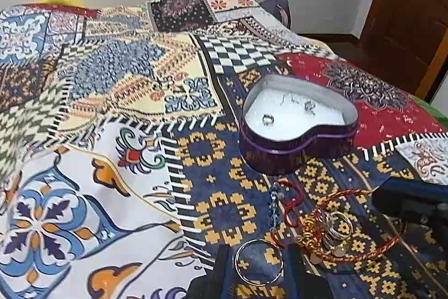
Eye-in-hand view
Could you tell me whether the purple heart-shaped box would fit into a gap 4 cm wide?
Answer: no
Distance of the patchwork quilt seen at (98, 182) from the lens?
Answer: approximately 16.3 cm
How far is the purple heart-shaped box seen at (276, 155) located from the patchwork quilt seen at (98, 182)?
Answer: approximately 12.5 cm
